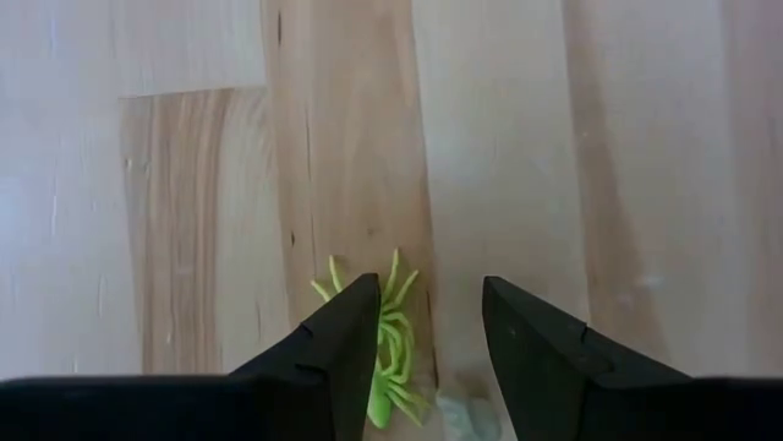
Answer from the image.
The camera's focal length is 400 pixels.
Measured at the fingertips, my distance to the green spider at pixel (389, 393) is 31 mm.
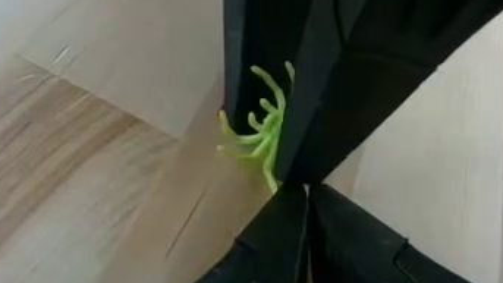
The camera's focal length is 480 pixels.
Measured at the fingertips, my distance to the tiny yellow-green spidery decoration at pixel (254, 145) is 18 mm.
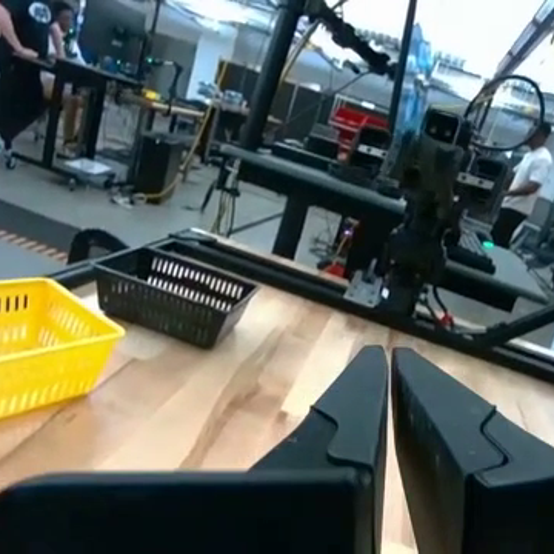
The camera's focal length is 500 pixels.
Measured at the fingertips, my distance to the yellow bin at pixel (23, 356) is 302 mm.
